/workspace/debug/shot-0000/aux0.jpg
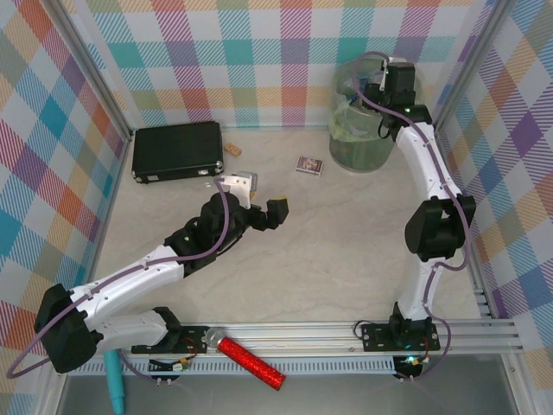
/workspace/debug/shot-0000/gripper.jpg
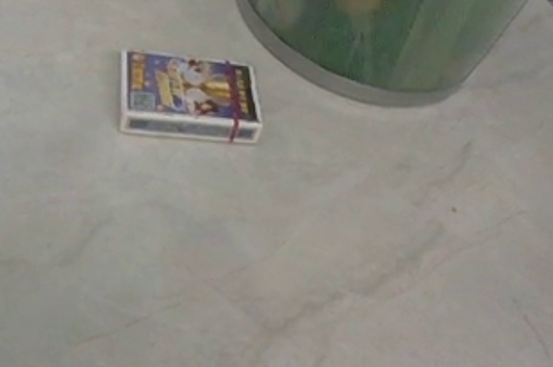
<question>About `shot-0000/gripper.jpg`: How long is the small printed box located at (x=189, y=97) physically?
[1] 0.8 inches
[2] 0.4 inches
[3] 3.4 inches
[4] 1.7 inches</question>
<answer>[3]</answer>
